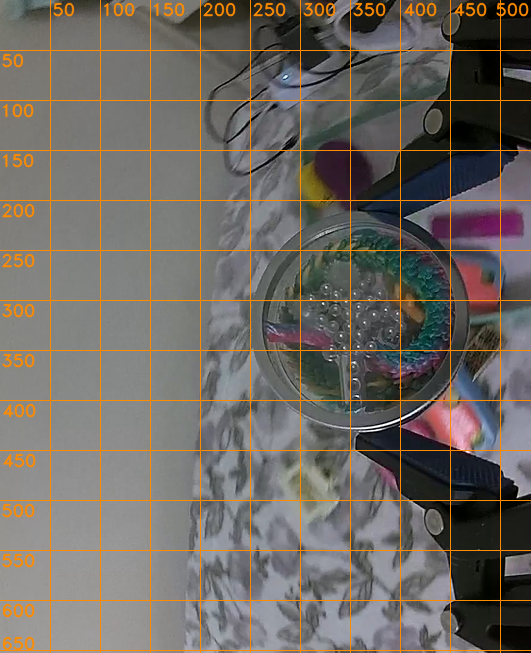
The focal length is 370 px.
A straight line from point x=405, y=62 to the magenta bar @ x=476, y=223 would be 24 centimeters long.
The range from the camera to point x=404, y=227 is 10 centimeters.
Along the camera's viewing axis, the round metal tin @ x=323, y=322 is 11 centimeters out.
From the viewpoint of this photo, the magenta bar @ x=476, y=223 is 25 centimeters away.
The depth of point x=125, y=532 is 39 centimeters.
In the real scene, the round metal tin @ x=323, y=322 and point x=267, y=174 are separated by 38 centimeters, point to point.
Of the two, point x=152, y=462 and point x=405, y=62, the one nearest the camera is point x=405, y=62.
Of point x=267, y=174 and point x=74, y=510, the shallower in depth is point x=74, y=510.
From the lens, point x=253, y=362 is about 39 centimeters away.
